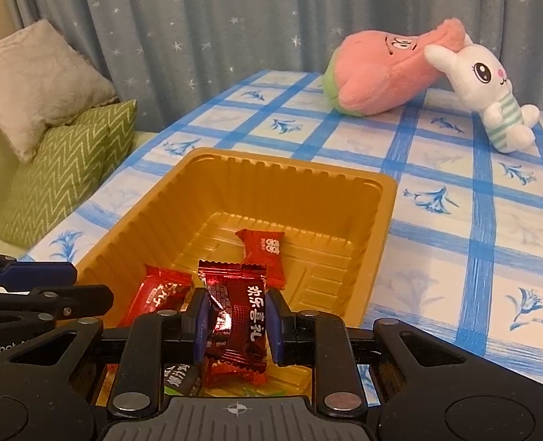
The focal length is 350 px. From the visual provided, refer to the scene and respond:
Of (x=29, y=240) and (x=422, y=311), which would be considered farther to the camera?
(x=29, y=240)

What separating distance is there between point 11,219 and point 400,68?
1037 mm

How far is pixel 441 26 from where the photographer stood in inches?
16.50

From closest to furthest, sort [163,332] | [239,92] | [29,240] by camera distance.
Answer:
[163,332], [239,92], [29,240]

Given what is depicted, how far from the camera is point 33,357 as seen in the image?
0.07m

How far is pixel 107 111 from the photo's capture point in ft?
3.07

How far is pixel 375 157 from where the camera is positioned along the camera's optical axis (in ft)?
1.50

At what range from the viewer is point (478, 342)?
244mm

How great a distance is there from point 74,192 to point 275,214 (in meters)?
0.66

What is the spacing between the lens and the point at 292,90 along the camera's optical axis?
0.67 meters

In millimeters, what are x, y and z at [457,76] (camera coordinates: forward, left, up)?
(406, -252, 187)

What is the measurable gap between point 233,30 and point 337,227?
683 mm

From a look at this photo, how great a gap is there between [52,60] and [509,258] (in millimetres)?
1269

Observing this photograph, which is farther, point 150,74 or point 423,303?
point 150,74

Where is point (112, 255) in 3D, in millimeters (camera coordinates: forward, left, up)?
(280, 132, -30)

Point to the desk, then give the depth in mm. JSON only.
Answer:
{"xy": [493, 215], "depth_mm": 349}

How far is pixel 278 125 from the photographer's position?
1.803 ft

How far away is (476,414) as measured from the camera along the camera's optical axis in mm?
50
